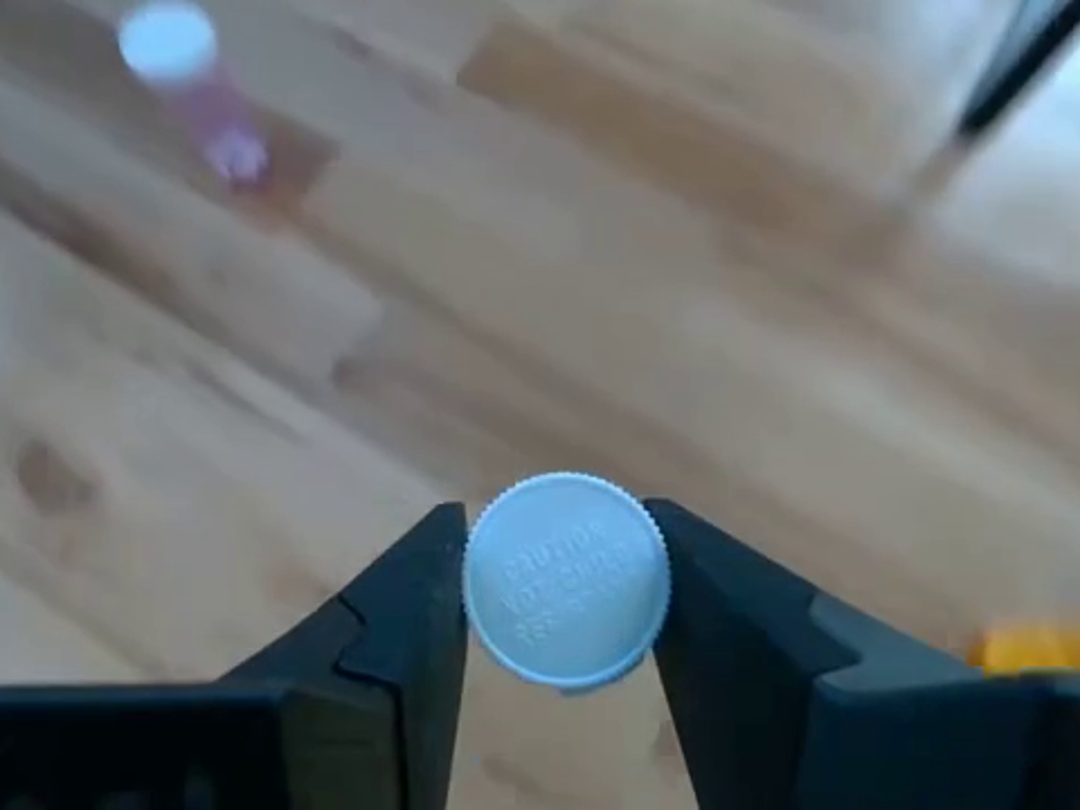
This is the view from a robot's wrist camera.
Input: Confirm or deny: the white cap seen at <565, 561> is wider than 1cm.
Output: Yes.
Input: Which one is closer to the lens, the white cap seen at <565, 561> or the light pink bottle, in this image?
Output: The white cap.
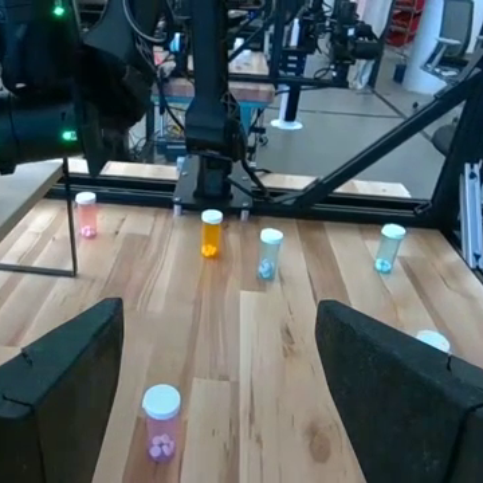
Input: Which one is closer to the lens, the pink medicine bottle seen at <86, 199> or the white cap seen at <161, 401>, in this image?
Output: The white cap.
